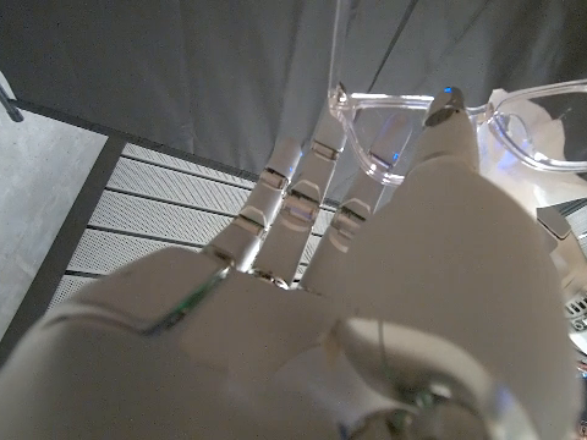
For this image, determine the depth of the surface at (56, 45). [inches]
24.6 inches
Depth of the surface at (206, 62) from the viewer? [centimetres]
59.3 centimetres
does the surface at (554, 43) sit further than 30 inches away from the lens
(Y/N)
N
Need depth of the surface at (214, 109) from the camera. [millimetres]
679 millimetres
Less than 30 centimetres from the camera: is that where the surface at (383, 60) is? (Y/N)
N
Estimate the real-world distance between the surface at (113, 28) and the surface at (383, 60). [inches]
20.2 inches
